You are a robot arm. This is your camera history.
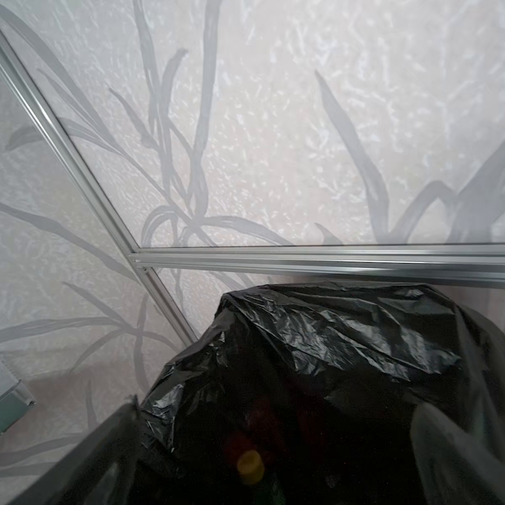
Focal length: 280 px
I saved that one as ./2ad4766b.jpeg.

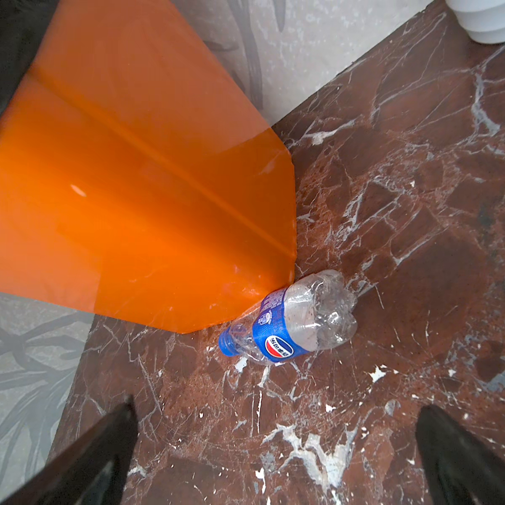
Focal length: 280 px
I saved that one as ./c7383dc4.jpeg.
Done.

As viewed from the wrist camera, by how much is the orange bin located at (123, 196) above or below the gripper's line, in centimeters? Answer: up: 3.5
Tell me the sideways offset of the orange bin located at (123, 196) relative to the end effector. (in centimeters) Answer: left: 9.6
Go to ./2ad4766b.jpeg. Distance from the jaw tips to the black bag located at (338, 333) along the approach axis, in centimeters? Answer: 18.5
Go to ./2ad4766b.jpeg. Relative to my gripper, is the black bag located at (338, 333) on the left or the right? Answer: right
